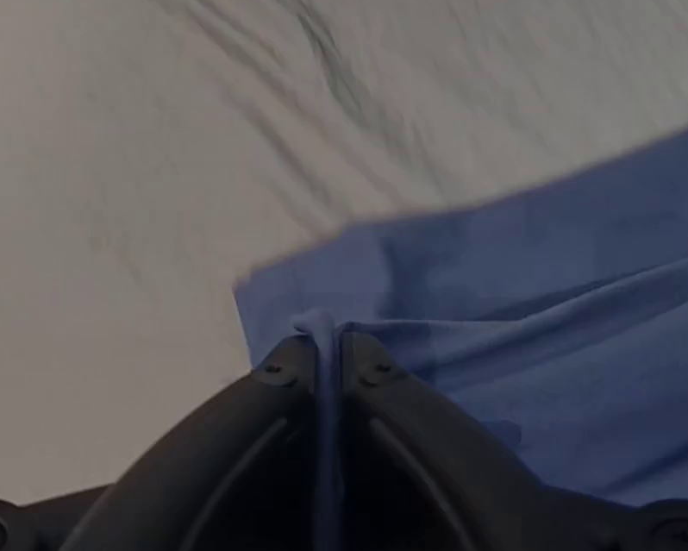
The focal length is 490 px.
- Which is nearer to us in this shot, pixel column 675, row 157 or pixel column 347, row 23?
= pixel column 675, row 157
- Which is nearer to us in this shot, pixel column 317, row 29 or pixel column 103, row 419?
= pixel column 103, row 419
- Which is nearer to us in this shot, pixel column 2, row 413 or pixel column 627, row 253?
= pixel column 627, row 253
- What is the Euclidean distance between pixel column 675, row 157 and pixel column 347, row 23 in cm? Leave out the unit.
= 21.4
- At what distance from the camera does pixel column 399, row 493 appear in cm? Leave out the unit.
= 8.1
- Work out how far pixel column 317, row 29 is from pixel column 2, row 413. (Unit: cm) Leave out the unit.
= 30.7
